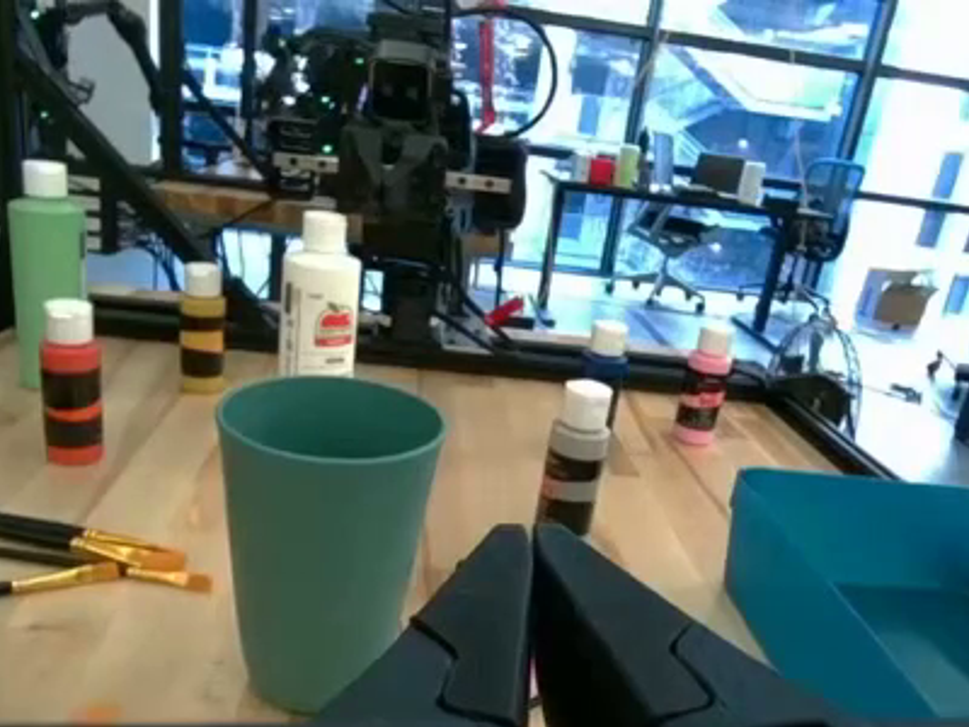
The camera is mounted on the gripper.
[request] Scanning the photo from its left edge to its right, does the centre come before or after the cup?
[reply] After.
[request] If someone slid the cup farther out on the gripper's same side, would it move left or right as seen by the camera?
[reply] Left.
